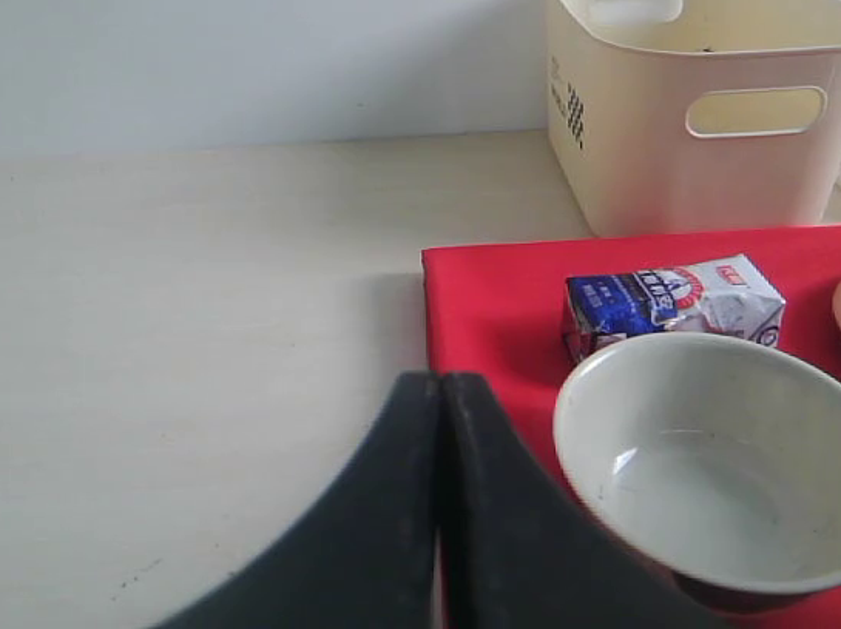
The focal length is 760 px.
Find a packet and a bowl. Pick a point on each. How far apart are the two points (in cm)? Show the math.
Packet: at (675, 302), depth ≈ 35.2 cm
Bowl: at (729, 461), depth ≈ 32.6 cm
Difference across the image ≈ 6.6 cm
Depth difference = 35.2 − 32.6 = 2.6 cm
Straight-line distance = √(difference across the image² + depth difference²) = √(6.6² + 2.6²) = 7.1 cm
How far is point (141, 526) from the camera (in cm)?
33.0
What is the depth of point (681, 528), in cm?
30.4
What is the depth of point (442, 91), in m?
0.664
